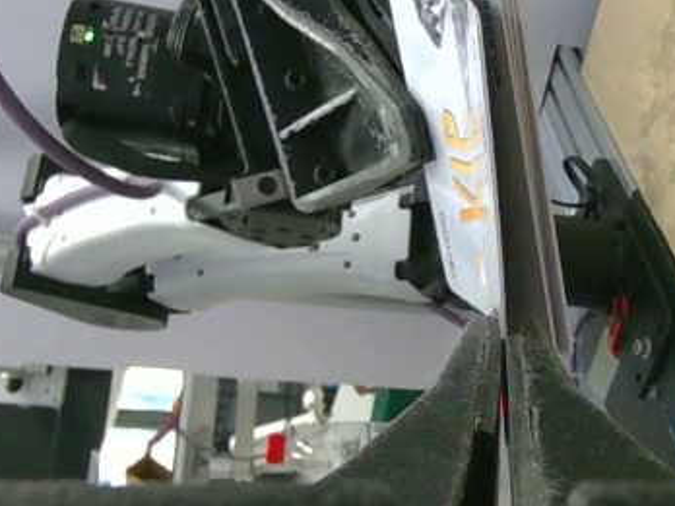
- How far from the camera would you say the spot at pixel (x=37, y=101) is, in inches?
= 32.8
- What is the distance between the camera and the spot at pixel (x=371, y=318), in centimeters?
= 116.1
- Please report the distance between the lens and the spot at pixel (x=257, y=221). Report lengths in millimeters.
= 420
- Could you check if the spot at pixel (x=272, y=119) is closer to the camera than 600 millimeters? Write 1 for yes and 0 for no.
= 1
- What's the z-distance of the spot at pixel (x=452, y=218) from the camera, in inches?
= 7.5
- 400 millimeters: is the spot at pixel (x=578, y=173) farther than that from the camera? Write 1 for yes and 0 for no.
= 1
